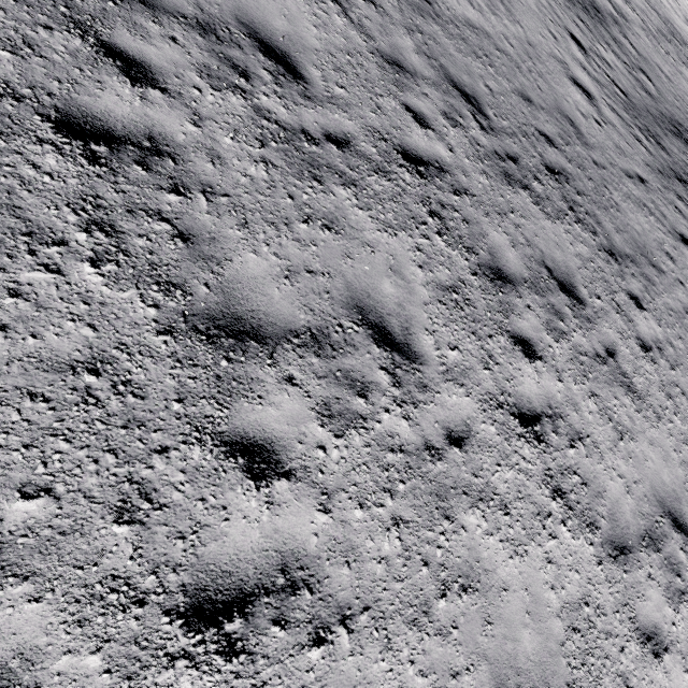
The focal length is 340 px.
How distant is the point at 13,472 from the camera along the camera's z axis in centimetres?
221

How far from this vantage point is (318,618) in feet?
9.12

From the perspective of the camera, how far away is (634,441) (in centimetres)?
558

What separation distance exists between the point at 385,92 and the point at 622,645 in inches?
327

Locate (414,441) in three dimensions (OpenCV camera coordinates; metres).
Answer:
(0.76, 1.05, 3.71)

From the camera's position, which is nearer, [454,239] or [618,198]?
[454,239]

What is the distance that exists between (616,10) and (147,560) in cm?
2645

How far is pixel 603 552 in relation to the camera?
4523 millimetres

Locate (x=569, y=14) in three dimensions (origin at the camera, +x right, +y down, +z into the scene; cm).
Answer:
(805, -1177, 1229)

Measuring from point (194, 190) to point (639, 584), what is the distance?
24.3ft

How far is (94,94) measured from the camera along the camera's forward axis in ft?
10.7

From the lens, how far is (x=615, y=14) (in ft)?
52.3

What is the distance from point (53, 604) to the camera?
83.7 inches

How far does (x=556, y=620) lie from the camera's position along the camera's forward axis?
3867mm

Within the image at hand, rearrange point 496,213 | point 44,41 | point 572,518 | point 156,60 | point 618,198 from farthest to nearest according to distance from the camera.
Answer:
point 618,198
point 496,213
point 572,518
point 156,60
point 44,41

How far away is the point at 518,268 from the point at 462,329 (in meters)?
1.95

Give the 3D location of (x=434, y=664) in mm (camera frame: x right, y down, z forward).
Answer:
(821, 2899, 3107)

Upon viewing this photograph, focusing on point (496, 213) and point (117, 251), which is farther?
point (496, 213)

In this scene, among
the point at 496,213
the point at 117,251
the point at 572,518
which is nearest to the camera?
the point at 117,251

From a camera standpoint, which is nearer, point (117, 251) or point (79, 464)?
point (79, 464)

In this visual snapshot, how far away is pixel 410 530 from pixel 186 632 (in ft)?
6.61

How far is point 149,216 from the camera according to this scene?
123 inches

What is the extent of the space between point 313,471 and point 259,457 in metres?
0.51
